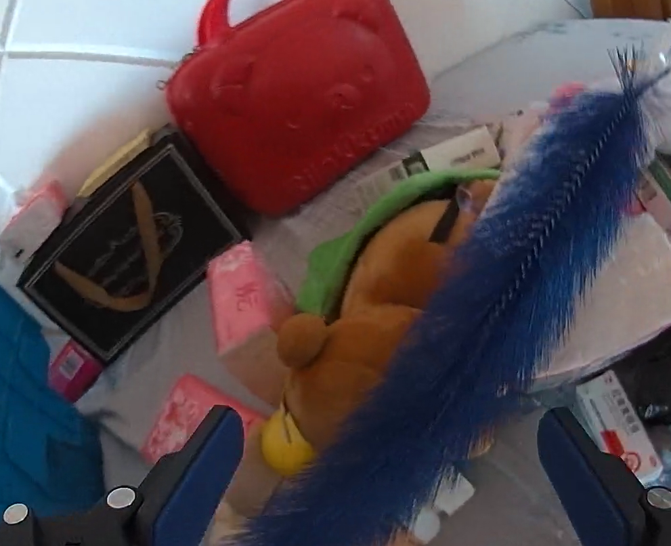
> Find the depth of the surface at 579,293. Use centimeters. Return JSON.
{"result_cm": 14.4}
> Which would the camera see as farther away: the surface at 347,387 or the surface at 133,185? Return JSON.
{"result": "surface at 133,185"}
> Depth check: is the surface at 554,532 in front of the surface at 254,257 from the camera's point of view? Return JSON.
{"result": true}
> Kindly provide the distance between the surface at 101,53 and the surface at 347,387. Use centimeters. Return JSON.
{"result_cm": 55.8}
> Between the surface at 68,454 and the surface at 254,257, how far is it? Use centimeters. Return JSON.
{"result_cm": 25.2}
